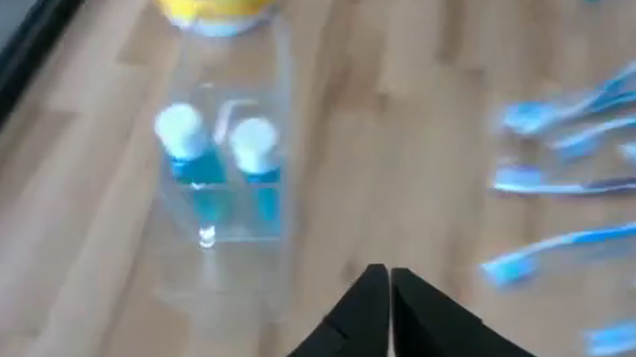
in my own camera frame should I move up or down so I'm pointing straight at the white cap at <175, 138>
up

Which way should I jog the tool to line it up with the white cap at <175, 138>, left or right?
left

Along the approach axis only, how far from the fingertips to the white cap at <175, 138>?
0.136 m

